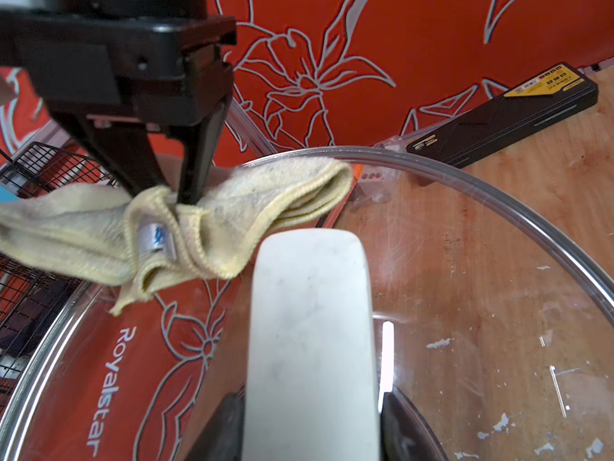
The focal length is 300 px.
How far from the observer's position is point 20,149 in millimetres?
412

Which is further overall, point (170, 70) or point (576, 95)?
point (576, 95)

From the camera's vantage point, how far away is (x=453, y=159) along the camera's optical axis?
18.70 inches

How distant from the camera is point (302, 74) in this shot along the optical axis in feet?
2.12

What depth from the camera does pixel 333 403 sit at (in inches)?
3.20

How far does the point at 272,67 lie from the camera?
64.9 centimetres

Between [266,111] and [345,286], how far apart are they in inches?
28.05

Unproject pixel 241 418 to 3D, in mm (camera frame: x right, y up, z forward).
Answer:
(-18, -48, 82)

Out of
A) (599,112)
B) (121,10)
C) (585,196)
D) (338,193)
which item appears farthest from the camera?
(599,112)

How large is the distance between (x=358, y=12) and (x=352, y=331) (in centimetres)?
59.1

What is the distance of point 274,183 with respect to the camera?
0.16 m

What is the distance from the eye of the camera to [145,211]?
0.15m

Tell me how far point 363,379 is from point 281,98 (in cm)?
70.1

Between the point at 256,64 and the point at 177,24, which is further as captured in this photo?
the point at 256,64

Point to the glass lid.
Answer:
(529,302)

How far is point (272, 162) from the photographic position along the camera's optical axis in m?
0.18

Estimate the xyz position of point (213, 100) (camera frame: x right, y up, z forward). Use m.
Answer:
(-0.041, 0.053, 0.134)

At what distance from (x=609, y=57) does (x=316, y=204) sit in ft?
2.11
